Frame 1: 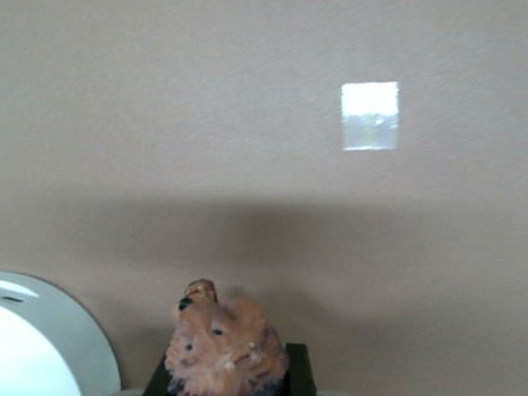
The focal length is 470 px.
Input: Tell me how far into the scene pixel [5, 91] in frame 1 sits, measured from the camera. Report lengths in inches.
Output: Approx. 8 inches.
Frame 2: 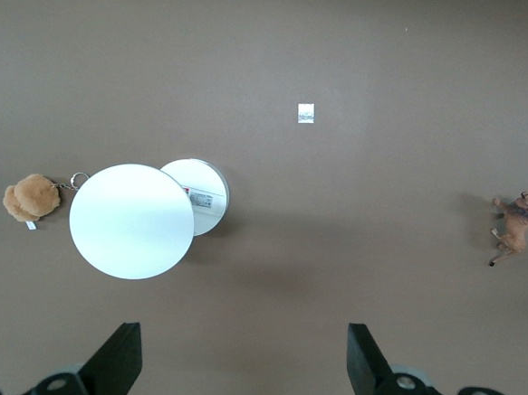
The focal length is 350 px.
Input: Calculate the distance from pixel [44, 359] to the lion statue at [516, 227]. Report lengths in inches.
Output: Approx. 31 inches.
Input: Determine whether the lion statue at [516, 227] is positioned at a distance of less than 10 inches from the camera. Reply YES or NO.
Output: NO.
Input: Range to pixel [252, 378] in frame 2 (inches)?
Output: Approx. 24 inches.
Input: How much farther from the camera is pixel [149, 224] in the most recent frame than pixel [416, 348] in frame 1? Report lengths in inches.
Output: 5 inches.
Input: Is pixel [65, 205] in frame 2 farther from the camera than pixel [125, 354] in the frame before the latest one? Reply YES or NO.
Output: YES.
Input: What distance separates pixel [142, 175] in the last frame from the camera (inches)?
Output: Approx. 13 inches.
